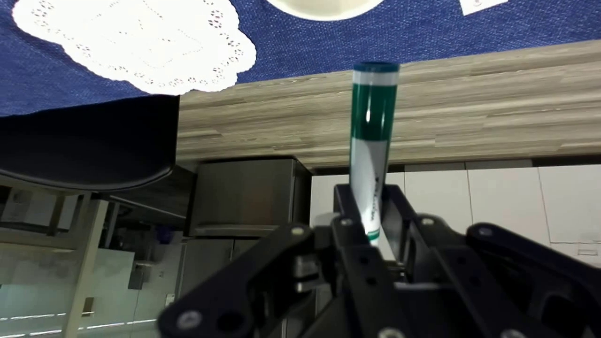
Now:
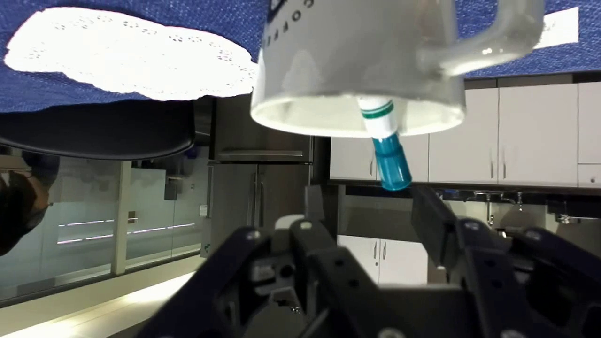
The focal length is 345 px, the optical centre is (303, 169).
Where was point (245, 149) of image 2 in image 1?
[222, 225]
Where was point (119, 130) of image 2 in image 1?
[98, 158]
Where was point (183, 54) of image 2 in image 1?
[179, 17]
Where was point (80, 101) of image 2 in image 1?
[68, 101]
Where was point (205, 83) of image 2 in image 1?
[194, 71]
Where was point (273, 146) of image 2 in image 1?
[251, 222]
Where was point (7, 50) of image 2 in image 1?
[17, 5]
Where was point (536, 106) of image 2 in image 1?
[502, 187]
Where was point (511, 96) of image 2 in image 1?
[479, 178]
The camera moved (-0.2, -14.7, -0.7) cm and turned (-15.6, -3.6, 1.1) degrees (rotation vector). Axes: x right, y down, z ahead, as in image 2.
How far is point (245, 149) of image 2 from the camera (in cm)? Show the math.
Match in image 1: (222, 225)
Lens distortion: small
With the camera's turn undone = (222, 225) rotated by (15.6, 3.6, -1.1) degrees = (245, 132)
Disparity in y = 132 − 149 = -17 px
Pixels from centre = 132 − 169 = -37 px
Depth = (focal length × move down − pixels from centre × move ahead) ÷ disparity = (345 × (-14.7) − (-37) × (-0.7)) ÷ (-17) = (-5071.5 − 25.9) ÷ (-17) = -5097.4 ÷ (-17) = 299.8 cm
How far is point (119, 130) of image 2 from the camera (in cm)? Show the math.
Match in image 1: (98, 158)
Lens distortion: small
With the camera's turn undone = (98, 158) rotated by (15.6, 3.6, -1.1) degrees = (117, 67)
Disparity in y = 67 − 130 = -63 px
Pixels from centre = 67 − 169 = -102 px
Depth = (focal length × move down − pixels from centre × move ahead) ÷ disparity = (345 × (-14.7) − (-102) × (-0.7)) ÷ (-63) = (-5071.5 − 71.4) ÷ (-63) = -5142.9 ÷ (-63) = 81.6 cm
